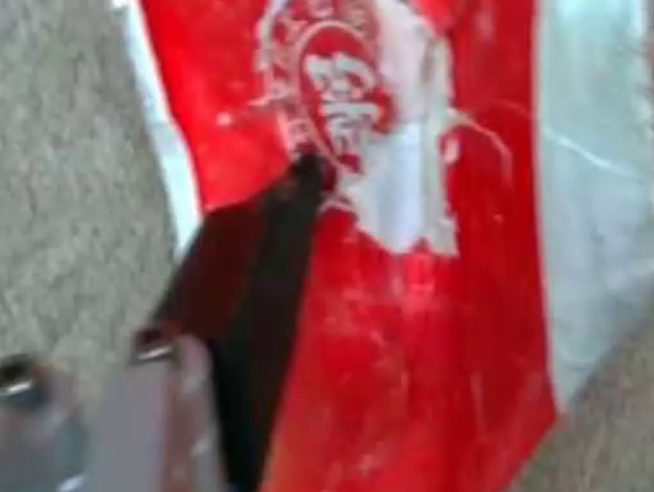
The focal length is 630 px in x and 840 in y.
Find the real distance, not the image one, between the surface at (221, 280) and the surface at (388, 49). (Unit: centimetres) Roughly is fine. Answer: ~6 cm
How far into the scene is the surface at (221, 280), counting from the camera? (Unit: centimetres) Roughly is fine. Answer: ~10 cm
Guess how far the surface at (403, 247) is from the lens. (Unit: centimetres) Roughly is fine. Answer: ~13 cm
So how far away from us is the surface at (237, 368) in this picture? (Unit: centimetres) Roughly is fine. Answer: ~9 cm
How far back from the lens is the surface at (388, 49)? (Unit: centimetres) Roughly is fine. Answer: ~13 cm
